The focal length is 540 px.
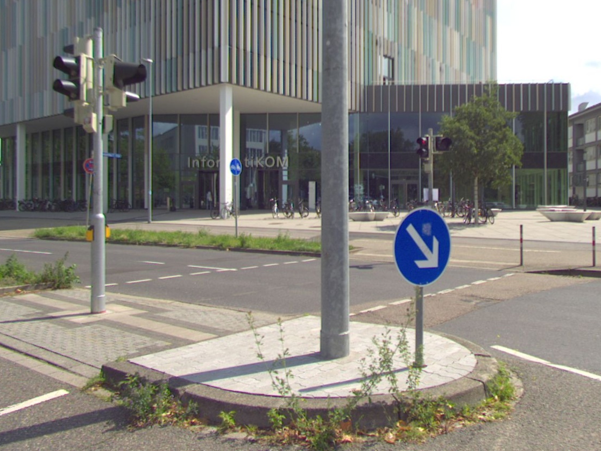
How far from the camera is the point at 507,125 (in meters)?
23.8

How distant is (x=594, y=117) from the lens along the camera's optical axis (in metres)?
58.9

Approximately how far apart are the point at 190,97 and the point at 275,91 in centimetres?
559

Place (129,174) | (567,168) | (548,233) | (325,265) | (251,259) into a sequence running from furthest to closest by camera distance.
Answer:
1. (129,174)
2. (567,168)
3. (548,233)
4. (251,259)
5. (325,265)

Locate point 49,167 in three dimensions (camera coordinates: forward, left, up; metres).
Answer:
(56.83, 25.58, 5.87)

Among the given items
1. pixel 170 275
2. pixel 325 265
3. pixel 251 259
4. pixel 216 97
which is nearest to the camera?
pixel 170 275

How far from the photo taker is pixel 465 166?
22452 mm

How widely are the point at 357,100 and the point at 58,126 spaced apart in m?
27.2

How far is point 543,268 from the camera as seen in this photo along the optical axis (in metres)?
12.3

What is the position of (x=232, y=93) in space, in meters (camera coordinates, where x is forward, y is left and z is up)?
(33.78, 4.22, 8.05)

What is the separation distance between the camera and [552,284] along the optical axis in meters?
10.2

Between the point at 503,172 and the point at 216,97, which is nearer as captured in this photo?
the point at 503,172

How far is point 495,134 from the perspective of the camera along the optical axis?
923 inches

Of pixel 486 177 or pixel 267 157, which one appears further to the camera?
pixel 267 157

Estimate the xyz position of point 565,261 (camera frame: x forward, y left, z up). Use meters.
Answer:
(13.26, -6.75, -0.90)

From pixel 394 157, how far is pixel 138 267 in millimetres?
32660

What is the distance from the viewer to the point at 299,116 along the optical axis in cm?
4220

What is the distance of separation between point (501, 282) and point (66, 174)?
53124 mm

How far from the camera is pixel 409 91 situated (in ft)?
161

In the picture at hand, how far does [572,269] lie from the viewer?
1183 centimetres

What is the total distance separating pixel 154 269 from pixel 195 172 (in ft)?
110

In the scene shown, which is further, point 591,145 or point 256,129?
point 591,145

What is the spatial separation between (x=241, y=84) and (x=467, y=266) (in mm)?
23431
